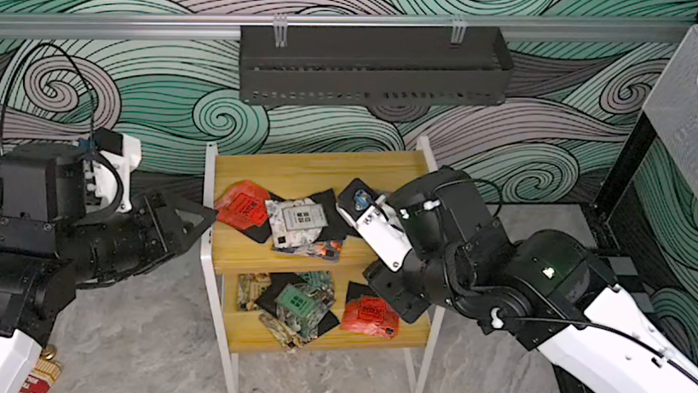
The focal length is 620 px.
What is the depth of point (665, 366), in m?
0.434
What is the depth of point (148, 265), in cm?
60.3
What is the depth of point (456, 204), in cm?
48.7
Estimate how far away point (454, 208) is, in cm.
48.5
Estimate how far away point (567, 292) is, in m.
0.451
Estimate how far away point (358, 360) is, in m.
1.018
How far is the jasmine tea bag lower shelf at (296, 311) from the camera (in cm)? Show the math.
True size ≈ 10.6 cm
Endpoints: (259, 311), (334, 311)
Size in the image = 334 − 259 = 75 px
Depth = focal length × true size / size in the image = 620 × 10.6 / 75 = 87.6 cm
